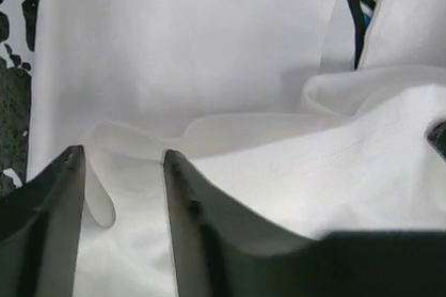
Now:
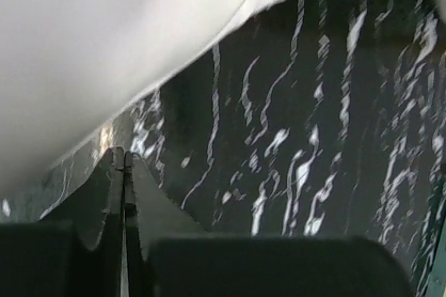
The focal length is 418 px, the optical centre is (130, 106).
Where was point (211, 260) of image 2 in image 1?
on the gripper
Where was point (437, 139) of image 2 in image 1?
out of view
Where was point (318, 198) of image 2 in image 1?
out of view
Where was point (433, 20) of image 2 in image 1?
out of view
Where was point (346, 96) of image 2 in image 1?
out of view
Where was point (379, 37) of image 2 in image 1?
out of view
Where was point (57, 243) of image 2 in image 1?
on the gripper
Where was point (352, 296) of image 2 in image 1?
on the gripper
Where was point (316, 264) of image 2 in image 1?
on the gripper
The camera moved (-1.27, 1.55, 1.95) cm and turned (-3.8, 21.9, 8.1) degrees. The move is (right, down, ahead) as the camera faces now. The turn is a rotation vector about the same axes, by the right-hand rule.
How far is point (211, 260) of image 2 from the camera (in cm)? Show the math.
Same point in image 1: it moves with the camera, so can't triangulate
Depth by eye ≈ 3.3 cm
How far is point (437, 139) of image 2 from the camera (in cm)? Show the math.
Same point in image 1: out of view, so can't triangulate
Depth by eye ≈ 44.2 cm
